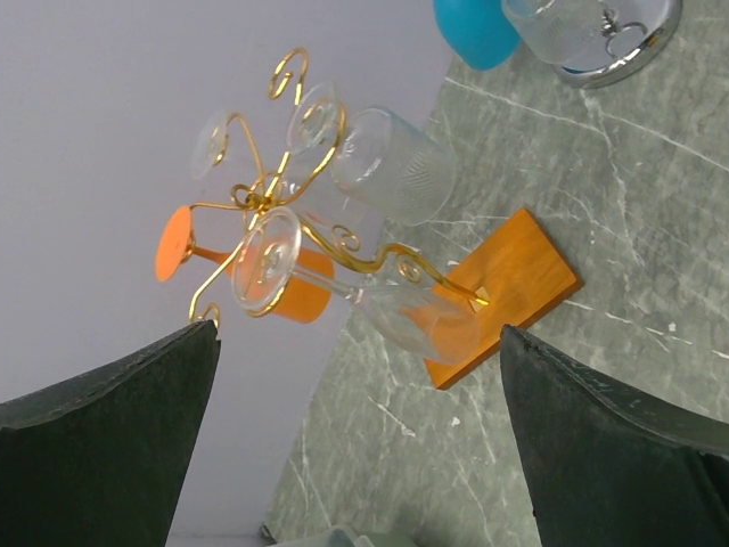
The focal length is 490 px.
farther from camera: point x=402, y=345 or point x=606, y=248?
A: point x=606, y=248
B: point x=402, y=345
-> A
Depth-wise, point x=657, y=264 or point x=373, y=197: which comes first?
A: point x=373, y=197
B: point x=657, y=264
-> A
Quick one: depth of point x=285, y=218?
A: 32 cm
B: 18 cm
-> A
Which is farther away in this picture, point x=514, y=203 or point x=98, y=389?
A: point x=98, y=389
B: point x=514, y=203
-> B
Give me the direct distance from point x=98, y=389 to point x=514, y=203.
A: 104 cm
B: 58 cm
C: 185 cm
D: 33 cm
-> B
